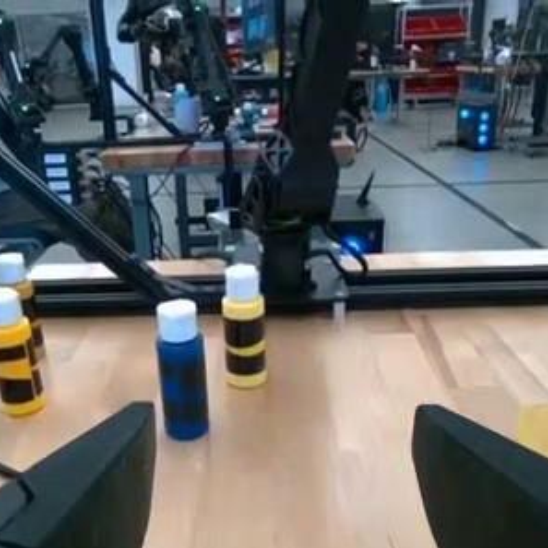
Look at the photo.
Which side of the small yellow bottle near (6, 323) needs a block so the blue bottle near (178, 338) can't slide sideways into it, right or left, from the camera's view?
right

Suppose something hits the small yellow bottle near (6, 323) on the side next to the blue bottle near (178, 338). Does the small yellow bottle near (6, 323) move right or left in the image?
left

